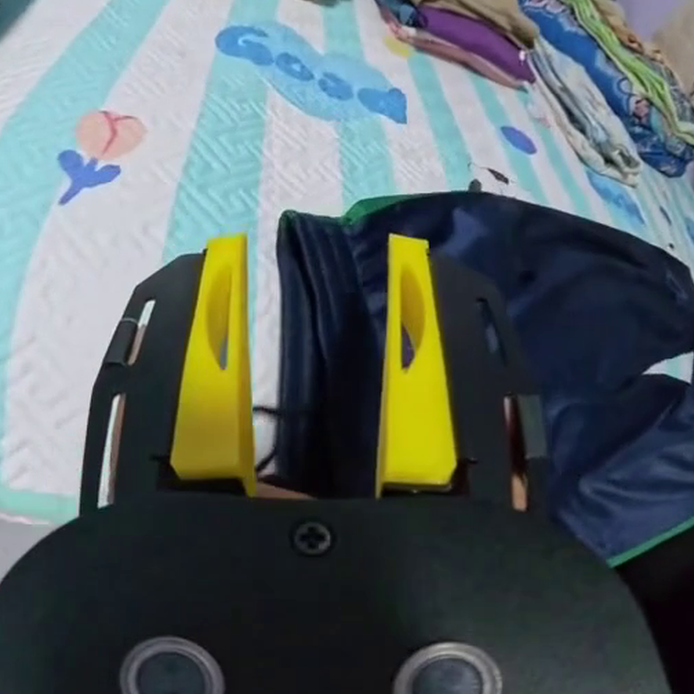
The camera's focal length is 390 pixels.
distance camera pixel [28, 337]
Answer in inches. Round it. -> 9
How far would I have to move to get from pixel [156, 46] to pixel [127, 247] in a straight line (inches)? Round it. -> 13
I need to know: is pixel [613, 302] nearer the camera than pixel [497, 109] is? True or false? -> true
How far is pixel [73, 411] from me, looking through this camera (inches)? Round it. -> 10
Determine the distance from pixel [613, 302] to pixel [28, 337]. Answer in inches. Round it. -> 31
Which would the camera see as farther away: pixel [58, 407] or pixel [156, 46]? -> pixel [156, 46]
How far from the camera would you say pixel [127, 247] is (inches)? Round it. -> 11
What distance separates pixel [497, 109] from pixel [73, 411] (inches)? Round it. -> 38
